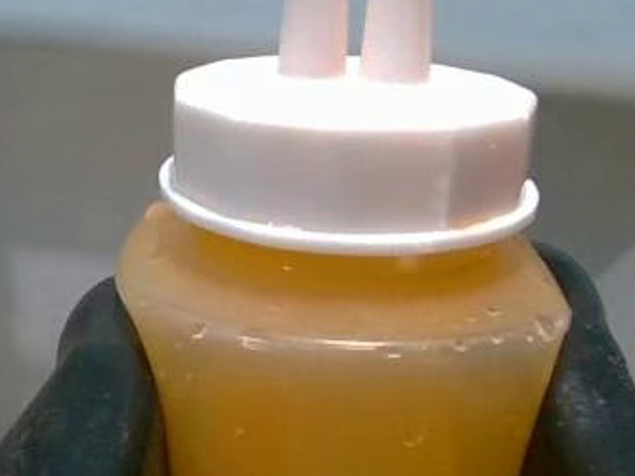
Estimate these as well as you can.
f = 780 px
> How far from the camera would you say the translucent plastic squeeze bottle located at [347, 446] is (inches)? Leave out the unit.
2.4
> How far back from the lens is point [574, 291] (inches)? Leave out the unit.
3.1
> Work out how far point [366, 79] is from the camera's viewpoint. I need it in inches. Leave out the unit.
2.7
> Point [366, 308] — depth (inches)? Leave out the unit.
2.4
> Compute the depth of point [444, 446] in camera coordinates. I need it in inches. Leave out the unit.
2.5
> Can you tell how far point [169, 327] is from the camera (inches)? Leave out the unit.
2.6
